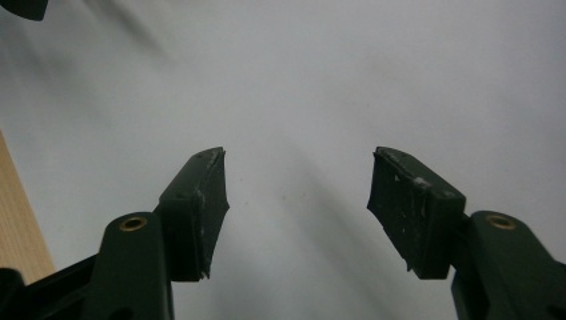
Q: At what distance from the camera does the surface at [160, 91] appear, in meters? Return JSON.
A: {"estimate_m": 0.188}
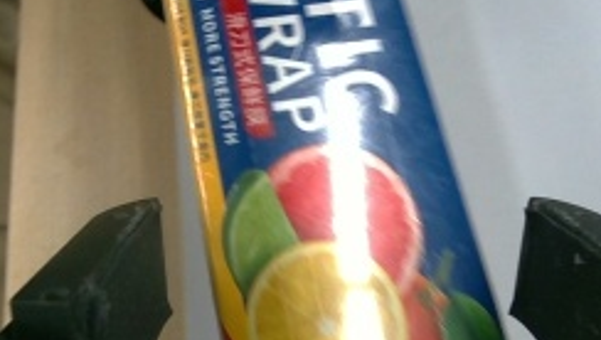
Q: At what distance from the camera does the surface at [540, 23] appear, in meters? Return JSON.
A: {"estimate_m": 0.243}
